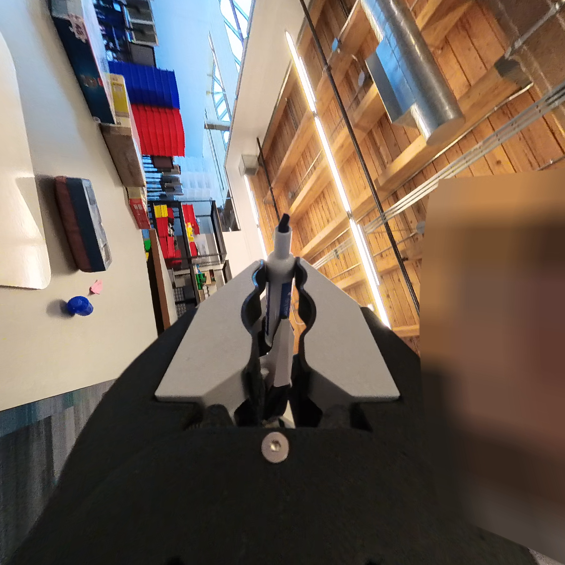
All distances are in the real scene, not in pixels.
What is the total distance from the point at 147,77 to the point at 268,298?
4604mm

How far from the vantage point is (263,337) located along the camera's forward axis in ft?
0.679

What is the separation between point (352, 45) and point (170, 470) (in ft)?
14.307

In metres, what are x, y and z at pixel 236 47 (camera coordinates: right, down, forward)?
(-0.739, -3.802, 3.830)

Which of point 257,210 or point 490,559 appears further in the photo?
point 257,210

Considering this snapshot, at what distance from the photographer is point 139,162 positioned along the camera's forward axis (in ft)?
2.256

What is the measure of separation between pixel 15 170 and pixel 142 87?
4290 mm

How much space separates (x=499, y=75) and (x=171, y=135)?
3.788 metres

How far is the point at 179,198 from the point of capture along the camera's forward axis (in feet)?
16.108

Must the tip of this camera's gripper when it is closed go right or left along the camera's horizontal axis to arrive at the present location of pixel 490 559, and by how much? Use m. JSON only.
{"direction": "right", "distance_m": 0.033}

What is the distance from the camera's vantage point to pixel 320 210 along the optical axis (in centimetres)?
442.5

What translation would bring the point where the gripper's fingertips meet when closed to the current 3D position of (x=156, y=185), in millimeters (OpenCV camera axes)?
(-2356, -1797, 4288)

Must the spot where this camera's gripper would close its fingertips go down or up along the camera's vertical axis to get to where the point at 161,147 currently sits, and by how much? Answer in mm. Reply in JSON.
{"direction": "up", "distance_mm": 2113}

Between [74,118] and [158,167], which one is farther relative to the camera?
[158,167]

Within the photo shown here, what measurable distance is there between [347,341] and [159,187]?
529.1 cm

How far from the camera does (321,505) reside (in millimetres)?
43

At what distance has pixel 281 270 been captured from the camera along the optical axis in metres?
0.134

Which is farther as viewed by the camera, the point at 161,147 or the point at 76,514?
the point at 161,147

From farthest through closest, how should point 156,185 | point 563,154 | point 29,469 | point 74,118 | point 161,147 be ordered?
point 156,185 > point 161,147 > point 563,154 > point 74,118 > point 29,469

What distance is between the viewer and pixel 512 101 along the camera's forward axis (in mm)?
1855

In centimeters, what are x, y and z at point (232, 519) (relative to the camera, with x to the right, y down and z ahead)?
(-0.9, 4.1, 4.1)

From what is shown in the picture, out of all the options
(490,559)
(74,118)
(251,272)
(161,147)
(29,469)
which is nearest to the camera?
(490,559)

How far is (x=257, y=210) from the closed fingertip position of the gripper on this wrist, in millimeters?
5010

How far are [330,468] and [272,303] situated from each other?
10.8cm

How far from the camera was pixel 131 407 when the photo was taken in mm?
62

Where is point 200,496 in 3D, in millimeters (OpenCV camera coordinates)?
(-15, 39, 44)

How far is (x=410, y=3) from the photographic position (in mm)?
2408
